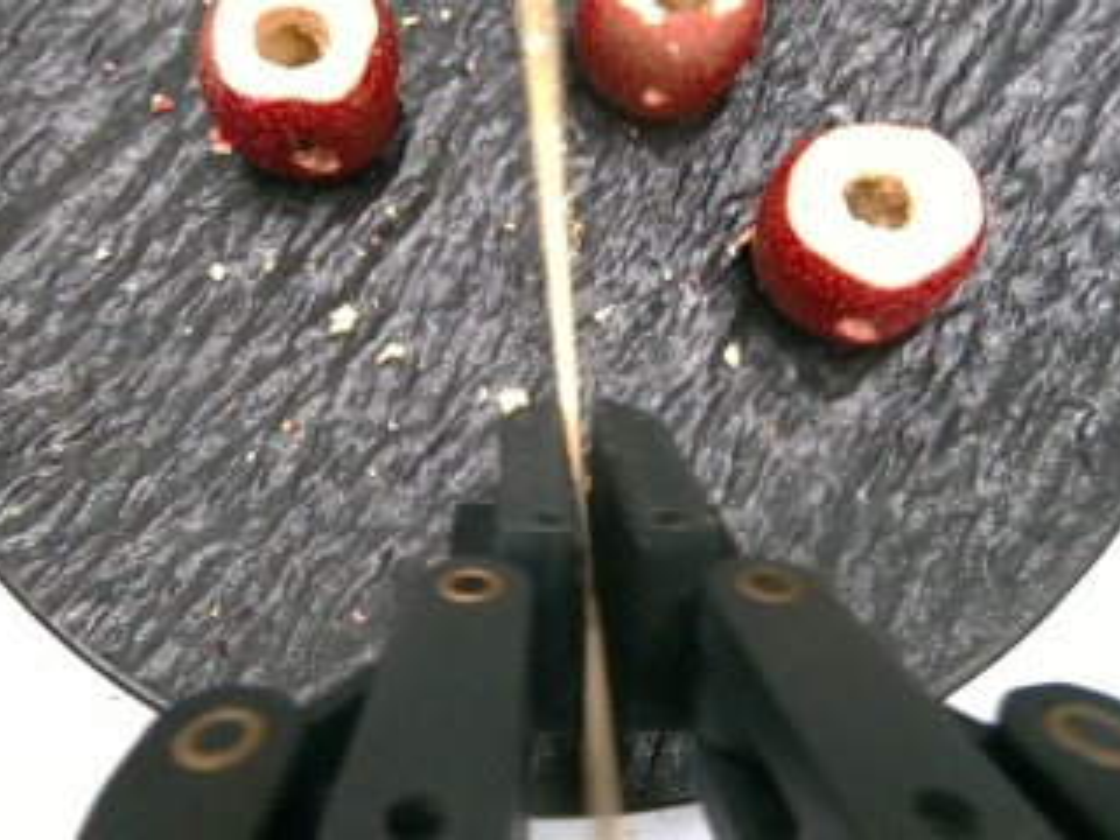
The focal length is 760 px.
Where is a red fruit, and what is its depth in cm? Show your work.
Pixel: (299, 57)
Edge pixels: (204, 91), (397, 91)
Span in pixels = 397 - 204 = 193 px
Actual span: about 2.8 cm
Distance = focal length * actual span / span in pixels = 760 * 2.8 / 193 = 11.0 cm
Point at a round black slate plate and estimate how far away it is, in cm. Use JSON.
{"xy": [201, 474], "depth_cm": 11.1}
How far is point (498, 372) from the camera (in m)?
0.120
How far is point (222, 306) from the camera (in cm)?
12.0
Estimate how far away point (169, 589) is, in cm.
10.4
